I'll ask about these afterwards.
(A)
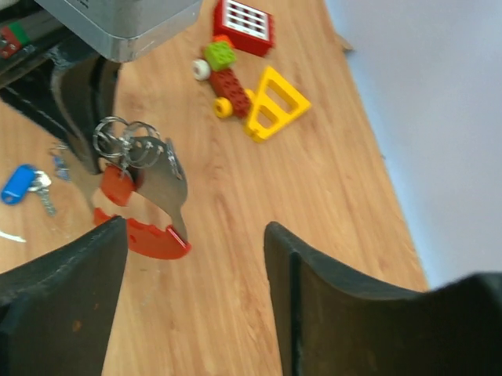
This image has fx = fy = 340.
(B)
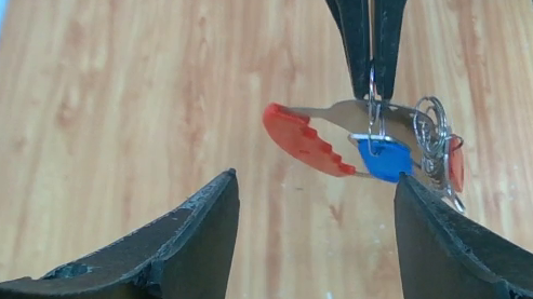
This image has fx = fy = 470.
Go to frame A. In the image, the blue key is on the left.
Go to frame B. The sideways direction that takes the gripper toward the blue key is right.
